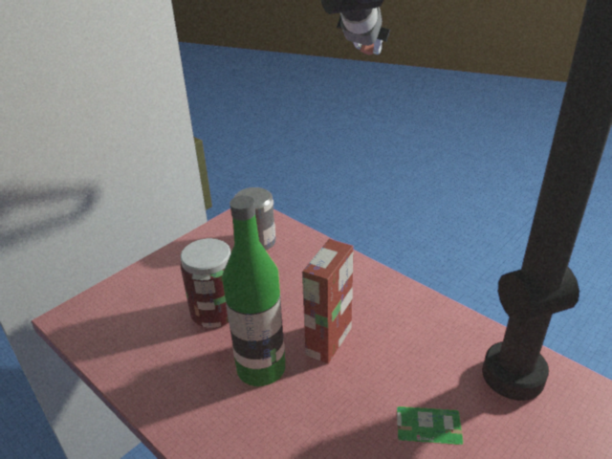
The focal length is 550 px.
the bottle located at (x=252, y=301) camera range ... 72 cm
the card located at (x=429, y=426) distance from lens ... 76 cm
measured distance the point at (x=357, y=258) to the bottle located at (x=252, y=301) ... 38 cm
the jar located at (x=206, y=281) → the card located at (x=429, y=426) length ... 39 cm
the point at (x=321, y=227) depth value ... 245 cm
